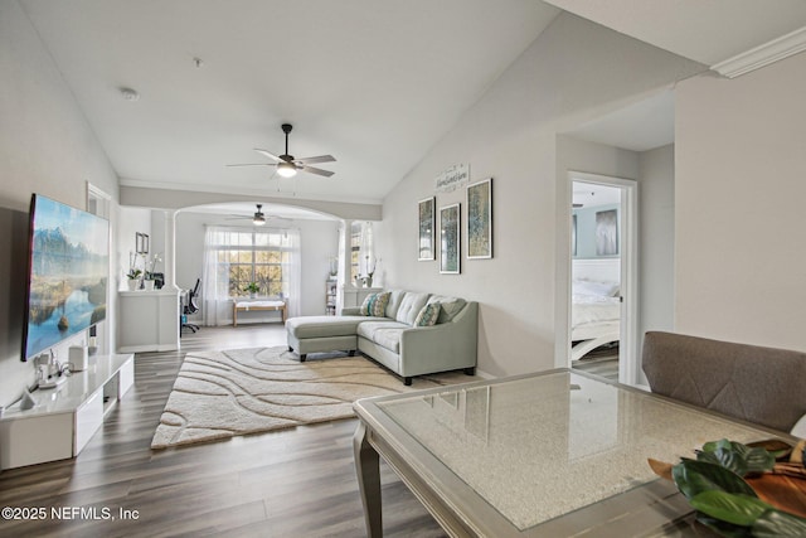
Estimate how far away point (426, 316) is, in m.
4.230
